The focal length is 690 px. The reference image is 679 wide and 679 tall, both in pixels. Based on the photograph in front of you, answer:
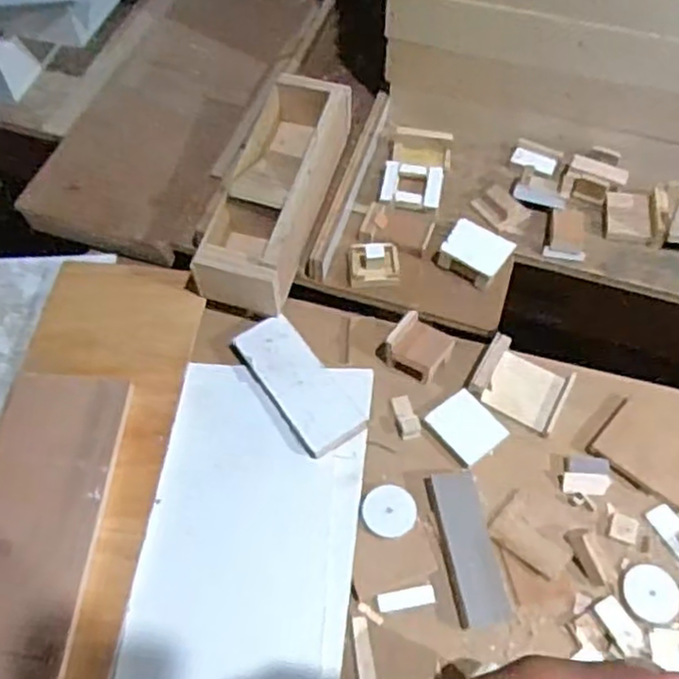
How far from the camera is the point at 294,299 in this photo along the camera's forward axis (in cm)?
87.7

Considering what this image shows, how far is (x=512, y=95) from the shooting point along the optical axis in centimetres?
95.1

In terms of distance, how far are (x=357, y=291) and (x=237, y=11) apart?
23.23 inches

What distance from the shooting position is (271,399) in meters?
0.784

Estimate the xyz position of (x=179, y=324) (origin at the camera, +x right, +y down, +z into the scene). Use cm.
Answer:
(-19.2, -1.8, 82.9)

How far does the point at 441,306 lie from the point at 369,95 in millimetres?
364

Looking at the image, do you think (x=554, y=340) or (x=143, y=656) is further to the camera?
(x=554, y=340)

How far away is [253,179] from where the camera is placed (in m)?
0.844

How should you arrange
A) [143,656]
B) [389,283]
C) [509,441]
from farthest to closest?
[389,283] > [509,441] > [143,656]

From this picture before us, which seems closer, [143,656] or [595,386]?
[143,656]

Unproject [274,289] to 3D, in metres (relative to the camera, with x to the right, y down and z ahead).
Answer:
(-0.074, -0.058, 0.792)

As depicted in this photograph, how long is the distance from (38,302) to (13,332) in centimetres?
5.2

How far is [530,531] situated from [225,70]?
81.0 cm

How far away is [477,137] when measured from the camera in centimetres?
100.9

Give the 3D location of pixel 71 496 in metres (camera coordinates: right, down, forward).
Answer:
(-0.275, 0.161, 0.709)

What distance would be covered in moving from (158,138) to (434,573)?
694 millimetres

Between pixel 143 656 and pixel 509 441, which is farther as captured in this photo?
pixel 509 441

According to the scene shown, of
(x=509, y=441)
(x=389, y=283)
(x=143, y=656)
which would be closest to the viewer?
(x=143, y=656)

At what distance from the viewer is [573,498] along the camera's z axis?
0.754 m

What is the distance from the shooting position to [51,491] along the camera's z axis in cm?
70.9

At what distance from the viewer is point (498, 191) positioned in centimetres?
95.6

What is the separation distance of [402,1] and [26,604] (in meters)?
0.818

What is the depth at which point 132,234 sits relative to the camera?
0.917 m
